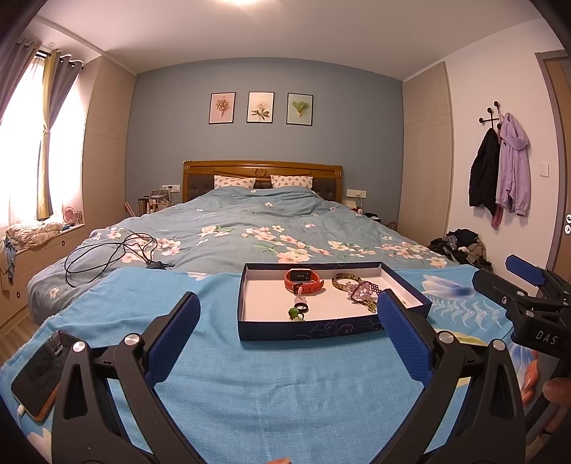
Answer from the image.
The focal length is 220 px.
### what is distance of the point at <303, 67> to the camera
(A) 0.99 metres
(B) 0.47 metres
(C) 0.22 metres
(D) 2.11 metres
(D)

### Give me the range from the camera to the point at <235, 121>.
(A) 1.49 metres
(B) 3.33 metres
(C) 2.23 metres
(C)

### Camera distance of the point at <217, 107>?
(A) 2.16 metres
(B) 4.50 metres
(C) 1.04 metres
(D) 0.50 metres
(A)

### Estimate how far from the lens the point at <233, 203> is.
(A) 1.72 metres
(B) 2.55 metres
(A)

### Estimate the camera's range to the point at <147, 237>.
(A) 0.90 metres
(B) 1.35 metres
(A)

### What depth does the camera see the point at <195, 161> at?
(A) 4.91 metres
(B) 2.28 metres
(B)

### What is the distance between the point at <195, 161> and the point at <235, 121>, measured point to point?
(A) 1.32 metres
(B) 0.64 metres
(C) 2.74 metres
(B)

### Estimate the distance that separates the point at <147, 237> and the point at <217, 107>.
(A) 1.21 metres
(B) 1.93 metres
(B)

